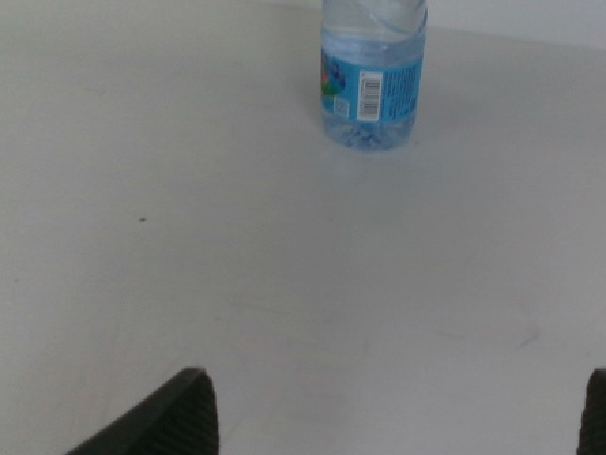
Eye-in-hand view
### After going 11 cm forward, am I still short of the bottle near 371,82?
yep

